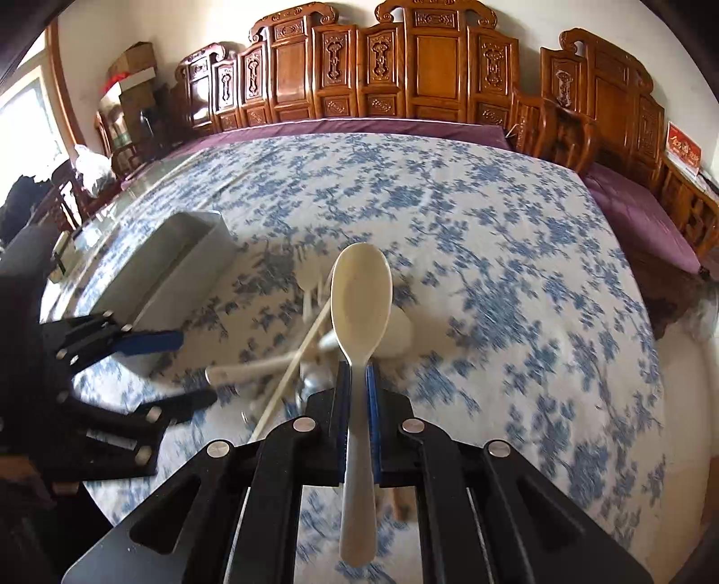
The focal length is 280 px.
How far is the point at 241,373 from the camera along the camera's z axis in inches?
7.91

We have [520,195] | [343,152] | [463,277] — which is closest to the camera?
[463,277]

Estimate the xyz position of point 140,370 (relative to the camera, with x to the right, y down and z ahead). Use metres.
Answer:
(-0.222, 0.069, 0.212)

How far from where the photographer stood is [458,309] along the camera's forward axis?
0.790 feet

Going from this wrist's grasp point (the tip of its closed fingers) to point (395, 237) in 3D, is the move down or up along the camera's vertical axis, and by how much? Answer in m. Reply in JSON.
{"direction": "up", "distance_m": 0.112}

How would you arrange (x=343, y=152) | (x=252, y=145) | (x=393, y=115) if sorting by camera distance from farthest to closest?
(x=393, y=115), (x=252, y=145), (x=343, y=152)

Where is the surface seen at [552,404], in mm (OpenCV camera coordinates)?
(158, 82, 173)

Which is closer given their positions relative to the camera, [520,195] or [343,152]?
[520,195]

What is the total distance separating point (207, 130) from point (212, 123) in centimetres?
6.4

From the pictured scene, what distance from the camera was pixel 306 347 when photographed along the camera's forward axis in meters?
0.217

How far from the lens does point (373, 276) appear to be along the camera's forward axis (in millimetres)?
145

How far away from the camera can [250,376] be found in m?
0.205

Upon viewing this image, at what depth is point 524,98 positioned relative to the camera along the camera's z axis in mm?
584

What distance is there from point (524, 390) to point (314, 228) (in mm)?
289

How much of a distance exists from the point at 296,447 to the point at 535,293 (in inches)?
10.57

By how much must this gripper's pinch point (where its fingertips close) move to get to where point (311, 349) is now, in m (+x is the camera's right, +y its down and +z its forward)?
(-0.038, 0.001, 0.089)

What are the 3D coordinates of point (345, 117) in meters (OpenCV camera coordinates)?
(-0.058, -0.848, 1.062)

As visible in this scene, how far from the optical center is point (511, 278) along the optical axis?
257 mm

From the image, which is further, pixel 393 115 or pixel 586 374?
pixel 393 115

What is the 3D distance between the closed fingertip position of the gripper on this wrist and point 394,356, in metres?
0.094

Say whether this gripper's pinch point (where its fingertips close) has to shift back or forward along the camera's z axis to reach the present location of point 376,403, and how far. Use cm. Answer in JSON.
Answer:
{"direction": "back", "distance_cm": 3.6}

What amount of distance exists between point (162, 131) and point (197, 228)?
1.776 metres

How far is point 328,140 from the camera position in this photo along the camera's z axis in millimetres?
547

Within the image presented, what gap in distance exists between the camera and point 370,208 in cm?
35.2

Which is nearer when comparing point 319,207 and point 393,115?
point 319,207

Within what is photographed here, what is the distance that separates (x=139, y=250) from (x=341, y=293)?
0.319 metres

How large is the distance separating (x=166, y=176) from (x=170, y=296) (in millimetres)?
646
